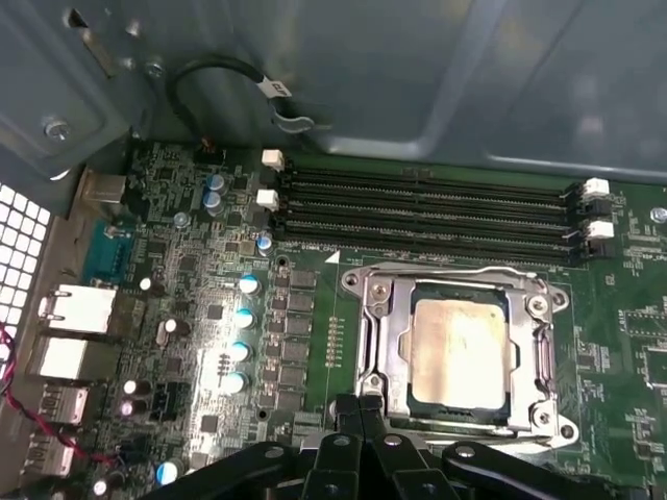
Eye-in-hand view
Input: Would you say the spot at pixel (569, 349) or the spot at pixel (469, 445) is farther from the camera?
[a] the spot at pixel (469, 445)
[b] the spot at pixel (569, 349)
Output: [b]
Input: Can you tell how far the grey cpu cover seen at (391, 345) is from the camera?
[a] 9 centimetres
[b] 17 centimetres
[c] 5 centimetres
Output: [b]
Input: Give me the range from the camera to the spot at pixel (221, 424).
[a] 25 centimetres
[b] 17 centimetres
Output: [b]
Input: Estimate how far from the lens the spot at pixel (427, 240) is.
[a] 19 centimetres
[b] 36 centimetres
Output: [a]
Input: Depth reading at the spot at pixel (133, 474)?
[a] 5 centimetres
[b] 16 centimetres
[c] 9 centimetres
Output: [b]
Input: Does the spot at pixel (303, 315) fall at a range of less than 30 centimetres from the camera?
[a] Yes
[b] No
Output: [a]
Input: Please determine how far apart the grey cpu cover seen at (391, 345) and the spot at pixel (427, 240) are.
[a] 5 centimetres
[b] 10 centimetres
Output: [a]
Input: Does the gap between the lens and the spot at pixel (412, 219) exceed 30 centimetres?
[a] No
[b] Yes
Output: [a]
